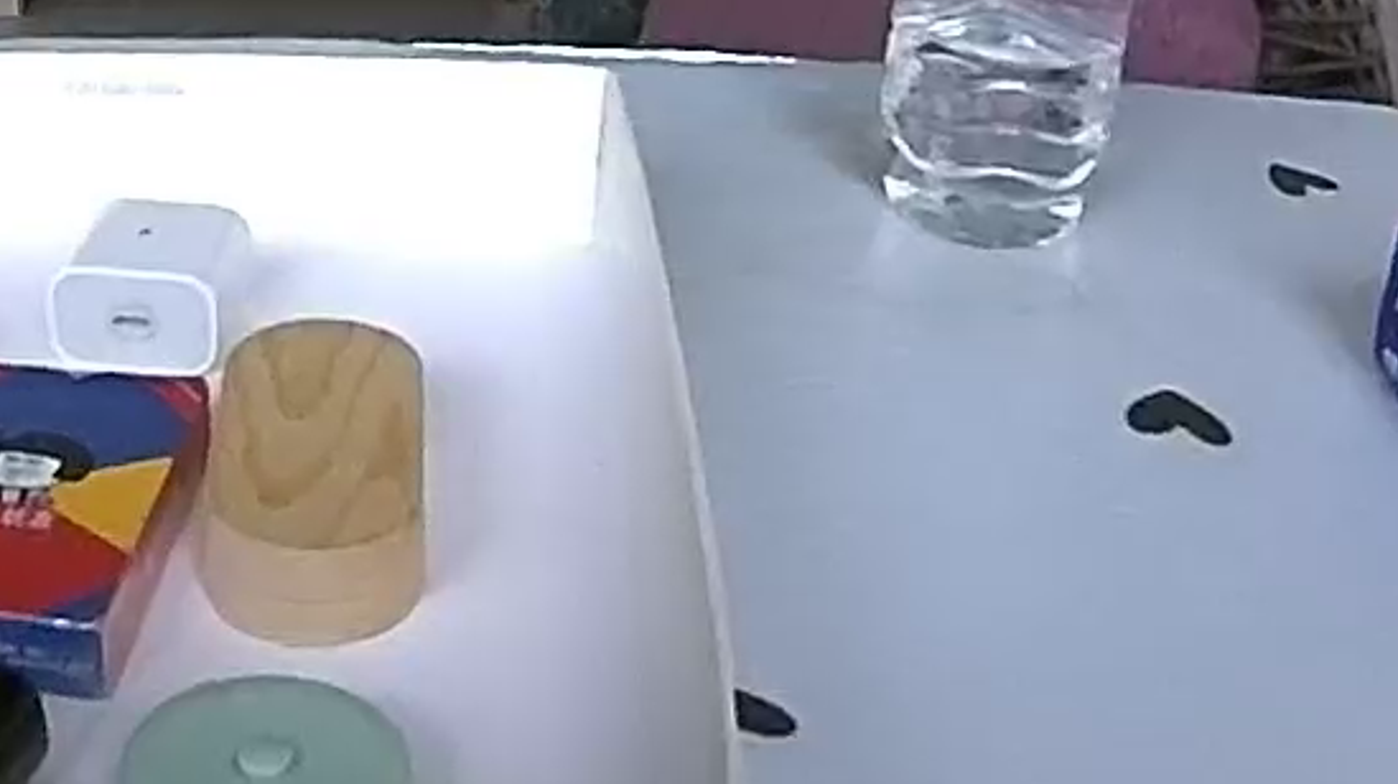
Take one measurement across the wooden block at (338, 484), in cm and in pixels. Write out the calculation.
Actual size ≈ 4.3 cm
Opposite edges: (204, 484), (423, 484)
Size in pixels = 423 - 204 = 219 px
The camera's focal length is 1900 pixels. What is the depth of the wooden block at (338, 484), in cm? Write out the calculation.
Distance = focal length * actual size / size in pixels = 1900 * 4.3 / 219 = 37.3 cm
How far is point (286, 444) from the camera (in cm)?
38.5
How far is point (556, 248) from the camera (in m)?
0.528
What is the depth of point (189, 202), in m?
0.524
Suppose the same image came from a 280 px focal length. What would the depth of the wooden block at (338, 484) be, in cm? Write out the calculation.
Distance = focal length * actual size / size in pixels = 280 * 4.3 / 219 = 5.5 cm
